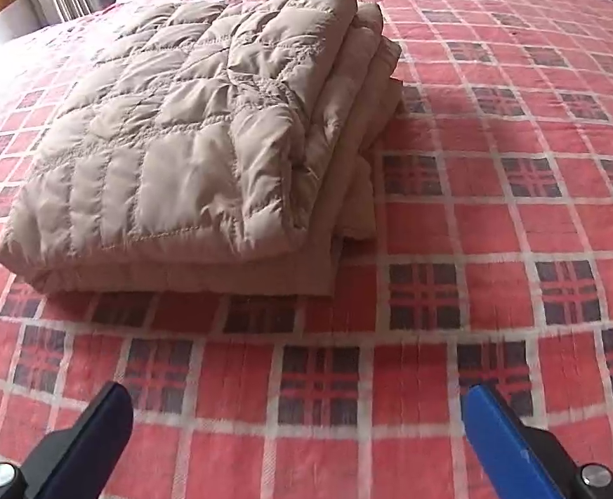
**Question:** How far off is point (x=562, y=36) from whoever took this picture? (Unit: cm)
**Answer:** 42.4

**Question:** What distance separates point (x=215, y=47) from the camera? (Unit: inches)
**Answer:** 10.2

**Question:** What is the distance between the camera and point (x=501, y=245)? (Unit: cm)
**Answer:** 25.7

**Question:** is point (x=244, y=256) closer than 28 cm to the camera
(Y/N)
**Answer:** Y

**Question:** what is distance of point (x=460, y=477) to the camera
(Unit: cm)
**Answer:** 17.8

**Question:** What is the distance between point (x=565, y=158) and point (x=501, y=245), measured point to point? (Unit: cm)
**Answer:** 12.0

